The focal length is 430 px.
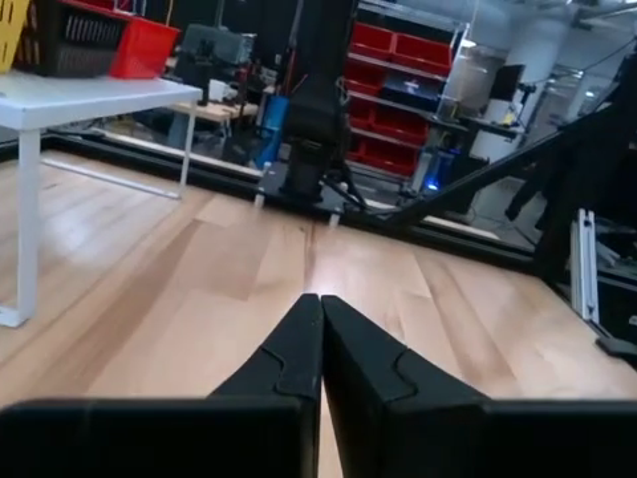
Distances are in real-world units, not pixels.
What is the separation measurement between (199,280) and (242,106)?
6.211 ft

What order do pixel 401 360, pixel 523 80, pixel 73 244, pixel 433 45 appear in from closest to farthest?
pixel 401 360, pixel 73 244, pixel 433 45, pixel 523 80

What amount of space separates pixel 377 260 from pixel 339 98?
0.210 m

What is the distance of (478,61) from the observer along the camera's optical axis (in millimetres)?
3813

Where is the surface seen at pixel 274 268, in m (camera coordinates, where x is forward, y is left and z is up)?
(0.429, 0.045, -0.030)

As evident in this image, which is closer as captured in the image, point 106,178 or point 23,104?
point 23,104

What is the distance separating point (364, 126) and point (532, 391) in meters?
3.727

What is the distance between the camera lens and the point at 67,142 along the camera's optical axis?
58.4 centimetres

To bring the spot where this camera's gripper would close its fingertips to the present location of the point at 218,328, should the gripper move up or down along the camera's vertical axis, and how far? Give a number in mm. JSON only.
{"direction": "down", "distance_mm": 46}

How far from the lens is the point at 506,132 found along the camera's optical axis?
11.208 ft

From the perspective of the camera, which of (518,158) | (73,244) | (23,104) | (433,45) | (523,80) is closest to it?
(23,104)

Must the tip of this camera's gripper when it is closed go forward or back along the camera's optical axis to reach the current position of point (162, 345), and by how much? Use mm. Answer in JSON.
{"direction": "forward", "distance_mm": 167}

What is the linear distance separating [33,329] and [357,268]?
1.057 ft

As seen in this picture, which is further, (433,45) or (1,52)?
(433,45)

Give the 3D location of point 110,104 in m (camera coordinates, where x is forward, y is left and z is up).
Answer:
(0.290, 0.146, 0.095)

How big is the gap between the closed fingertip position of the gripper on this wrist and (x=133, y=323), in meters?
0.224

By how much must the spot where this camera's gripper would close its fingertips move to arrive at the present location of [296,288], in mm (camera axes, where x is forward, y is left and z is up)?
(294, 22, -27)

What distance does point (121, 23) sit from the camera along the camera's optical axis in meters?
0.364

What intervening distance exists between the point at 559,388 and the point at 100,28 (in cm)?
48.0

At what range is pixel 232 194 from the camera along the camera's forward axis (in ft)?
1.977

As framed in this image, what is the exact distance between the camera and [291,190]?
60.5 centimetres

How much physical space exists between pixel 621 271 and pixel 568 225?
0.584ft

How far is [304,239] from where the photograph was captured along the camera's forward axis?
52.7 cm

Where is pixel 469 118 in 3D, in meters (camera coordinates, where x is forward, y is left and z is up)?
(3.488, -1.174, 0.944)

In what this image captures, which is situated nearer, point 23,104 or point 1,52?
point 23,104

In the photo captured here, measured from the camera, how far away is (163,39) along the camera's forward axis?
17.81 inches

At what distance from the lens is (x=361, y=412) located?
0.070 meters
